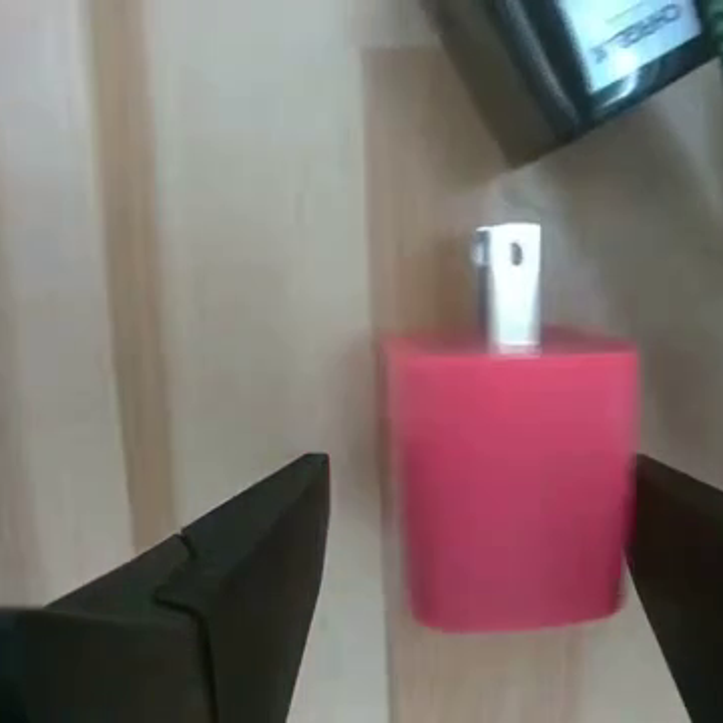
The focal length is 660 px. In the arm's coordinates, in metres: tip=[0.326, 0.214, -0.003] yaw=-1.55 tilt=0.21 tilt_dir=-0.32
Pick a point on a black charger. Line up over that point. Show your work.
Black charger: at (575, 59)
Spot straight below the gripper: (477, 476)
Gap right in the picture ≈ 0.007 m
Gap up in the picture ≈ 0.060 m
Picture right, in the arm's axes = (cos(yaw), sin(yaw)) = (cos(-1.55), sin(-1.55)) = (0.021, -1.000)
Picture up, in the arm's axes = (-sin(yaw), cos(yaw)) = (1.000, 0.021)
Move = gap right × picture right + gap up × picture up = 0.007 × (0.021, -1.000) + 0.060 × (1.000, 0.021) = (0.060, -0.006) m
Target = tip + move = (0.326, 0.214) + (0.060, -0.006) = (0.386, 0.208) m
Length of the move = √(0.060² + (-0.006)²) = 0.060 m
Lined up already (within 0.02 m)? 0.060 ≥ 0.02, so no
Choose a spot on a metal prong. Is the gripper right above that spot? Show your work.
Metal prong: at (507, 288)
Spot straight below the gripper: (477, 476)
Gap right in the picture ≈ 0.002 m
Gap up in the picture ≈ 0.032 m
Picture right, in the arm's axes = (cos(yaw), sin(yaw)) = (cos(-1.55), sin(-1.55)) = (0.021, -1.000)
Picture up, in the arm's axes = (-sin(yaw), cos(yaw)) = (1.000, 0.021)
Move = gap right × picture right + gap up × picture up = 0.002 × (0.021, -1.000) + 0.032 × (1.000, 0.021) = (0.032, -0.001) m
Target = tip + move = (0.326, 0.214) + (0.032, -0.001) = (0.358, 0.213) m
Length of the move = √(0.032² + (-0.001)²) = 0.032 m
Lined up (within 0.02 m)? 0.032 ≥ 0.02, so no
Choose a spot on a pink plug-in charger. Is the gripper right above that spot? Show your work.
Pink plug-in charger: at (511, 483)
Spot straight below the gripper: (477, 476)
Gap right in the picture ≈ 0.001 m
Gap up in the picture ≈ 0.006 m
Picture right, in the arm's axes = (cos(yaw), sin(yaw)) = (cos(-1.55), sin(-1.55)) = (0.021, -1.000)
Picture up, in the arm's axes = (-sin(yaw), cos(yaw)) = (1.000, 0.021)
Move = gap right × picture right + gap up × picture up = 0.001 × (0.021, -1.000) + 0.006 × (1.000, 0.021) = (0.006, -0.001) m
Target = tip + move = (0.326, 0.214) + (0.006, -0.001) = (0.332, 0.213) m
Length of the move = √(0.006² + (-0.001)²) = 0.006 m
Lined up (within 0.02 m)? 0.006 < 0.02, so yes
